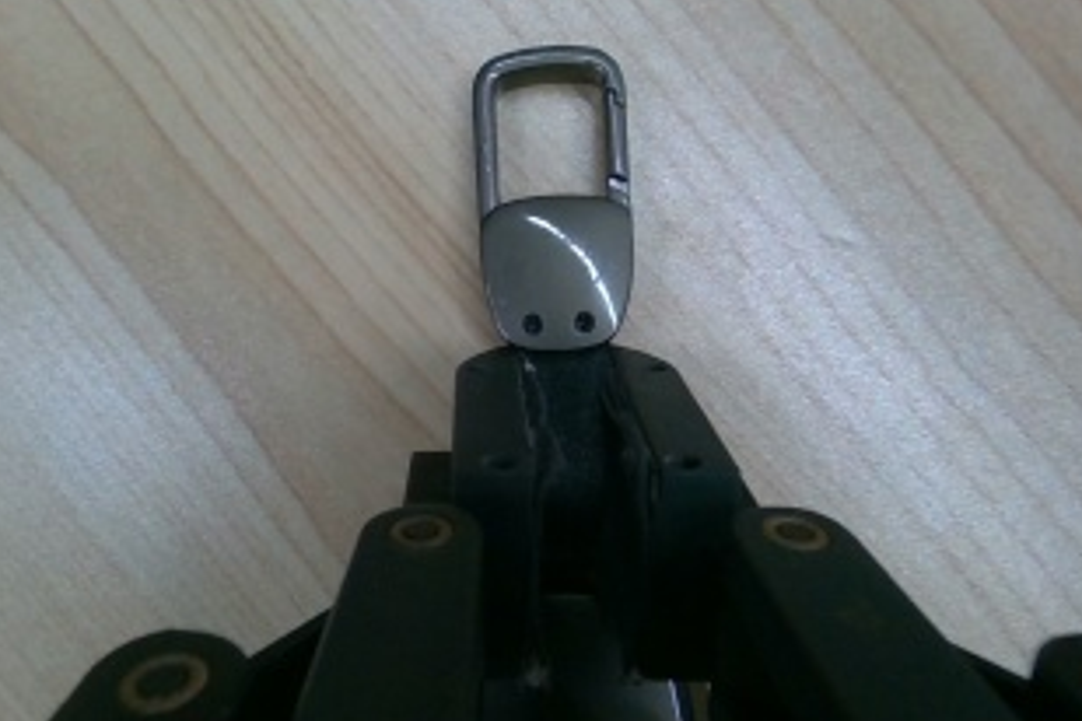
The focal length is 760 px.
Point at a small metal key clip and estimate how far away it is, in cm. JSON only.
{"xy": [555, 236], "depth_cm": 8.5}
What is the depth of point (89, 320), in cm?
11.4
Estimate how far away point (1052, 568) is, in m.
0.11
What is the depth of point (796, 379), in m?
0.11
